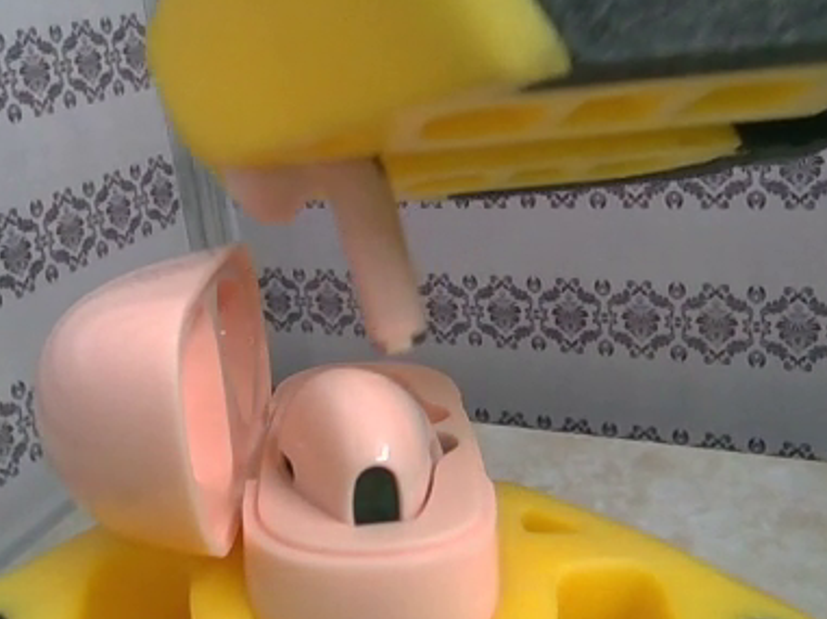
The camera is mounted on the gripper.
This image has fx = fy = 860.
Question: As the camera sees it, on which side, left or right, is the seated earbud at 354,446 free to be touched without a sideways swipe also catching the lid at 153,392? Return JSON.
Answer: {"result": "right"}

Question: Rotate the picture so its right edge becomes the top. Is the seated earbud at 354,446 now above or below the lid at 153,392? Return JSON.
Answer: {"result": "above"}

